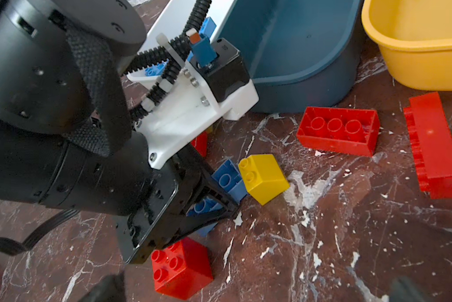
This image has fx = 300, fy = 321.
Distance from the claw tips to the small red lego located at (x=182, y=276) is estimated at 0.164 m.
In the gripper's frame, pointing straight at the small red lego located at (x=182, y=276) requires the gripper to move down.
